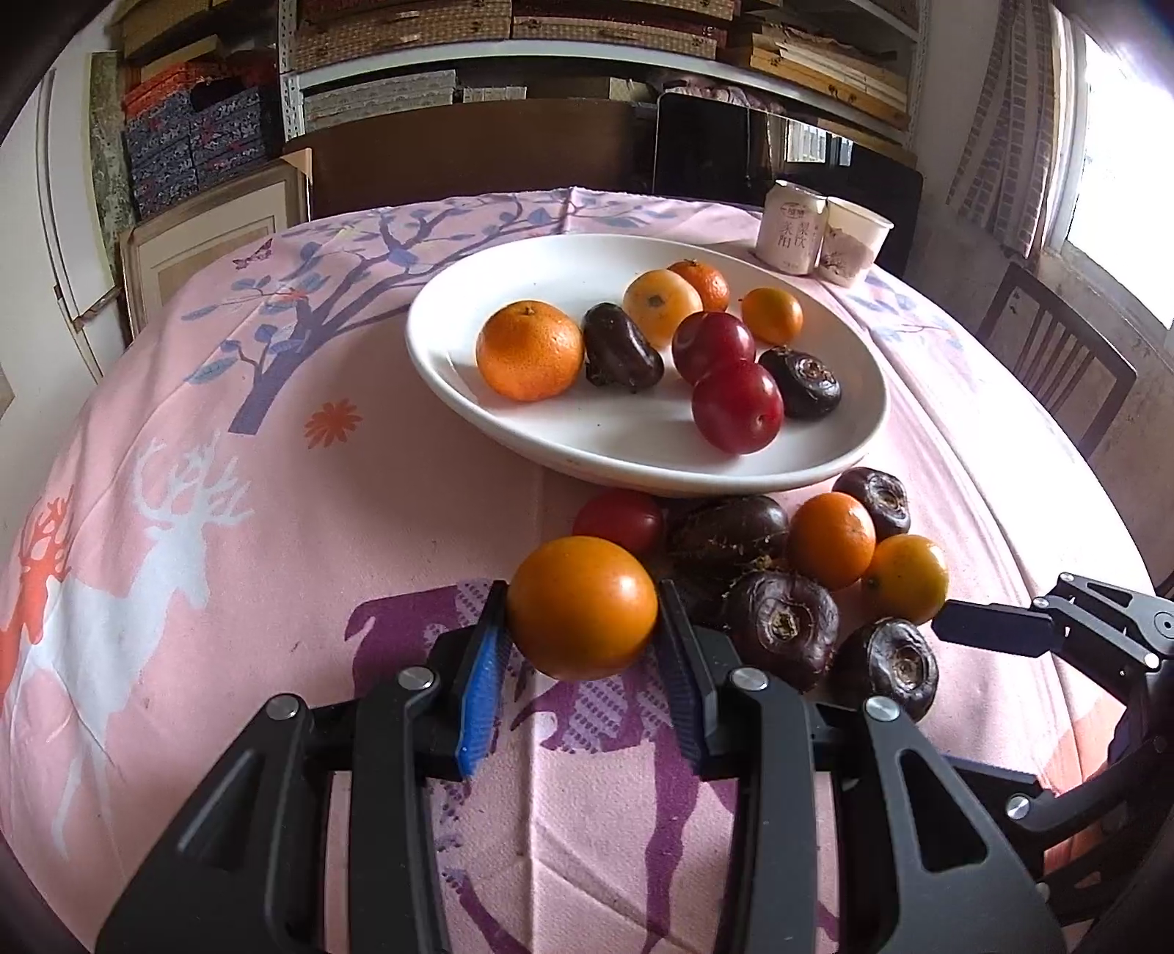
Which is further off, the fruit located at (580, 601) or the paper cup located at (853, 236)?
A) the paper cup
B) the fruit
A
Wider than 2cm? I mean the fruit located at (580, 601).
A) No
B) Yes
B
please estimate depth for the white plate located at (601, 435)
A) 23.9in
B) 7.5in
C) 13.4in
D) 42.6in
B
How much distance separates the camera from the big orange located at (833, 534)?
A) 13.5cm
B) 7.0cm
A
